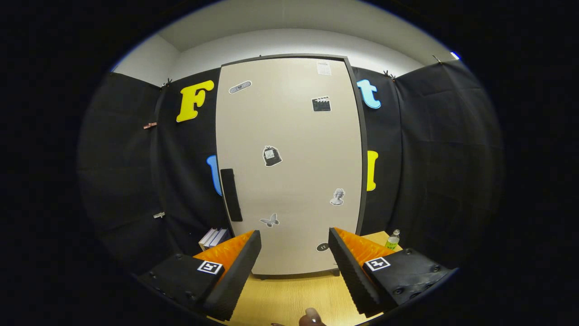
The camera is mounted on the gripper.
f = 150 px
Is the camera closer to the small bottle seen at (392, 240) than to the dark vertical handle seen at (231, 194)?
no
Estimate how far from the lens the tall beige shoe cabinet seen at (289, 136) is. Use centimetres.
32.5 centimeters
distance from camera to point (336, 154) in centimetres?
33.3 centimeters
Let me know the depth of point (225, 135). Use centimetres.
32.1 centimeters
